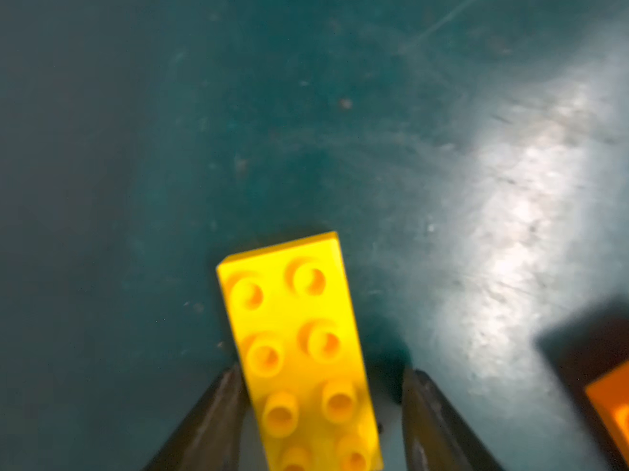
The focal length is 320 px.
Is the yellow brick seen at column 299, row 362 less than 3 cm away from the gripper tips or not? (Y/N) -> Y
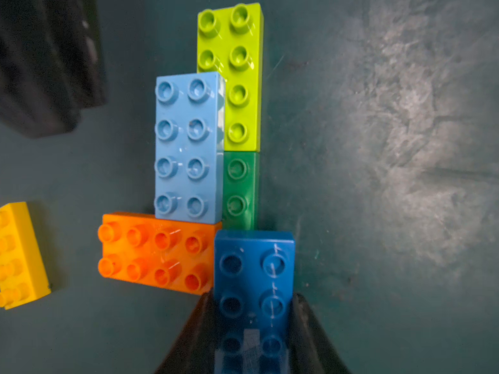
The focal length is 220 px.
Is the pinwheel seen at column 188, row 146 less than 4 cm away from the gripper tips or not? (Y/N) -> N
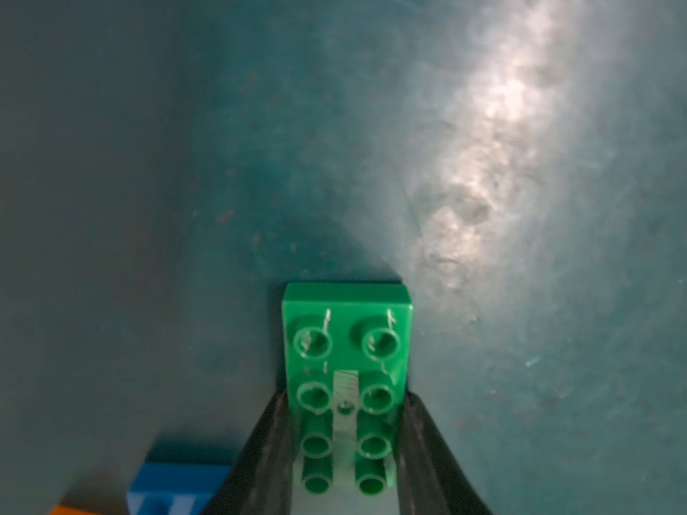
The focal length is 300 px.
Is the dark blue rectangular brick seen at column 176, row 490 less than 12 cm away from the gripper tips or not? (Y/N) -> Y
